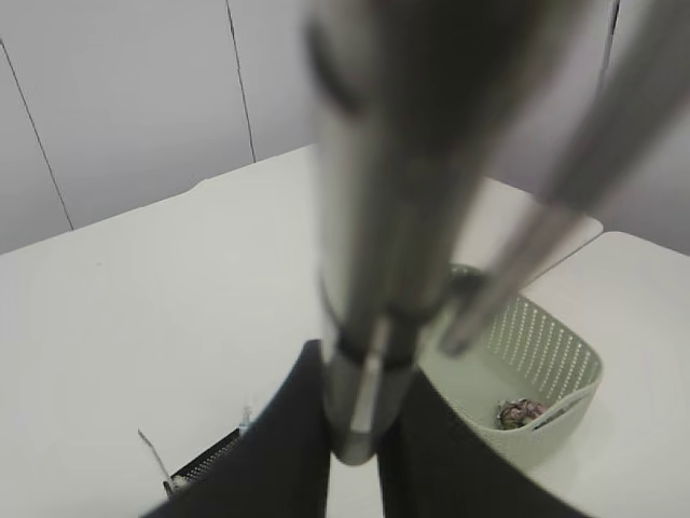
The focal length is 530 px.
Is the small crumpled scrap at (522, 411) nearer the camera than the spot at (80, 51), or is it the reverse? the small crumpled scrap at (522, 411)
Work out how far the spot at (18, 474) is from the camera's viewpoint. 19.3 inches
What's the distance from my viewpoint to the spot at (621, 375)? 21.9 inches
